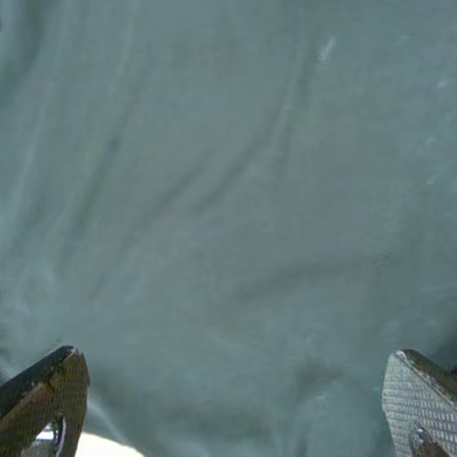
To bring the tool in line with the black fabric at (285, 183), nudge it right.
The along-axis distance from the fingertips to the black fabric works out to 151 mm.
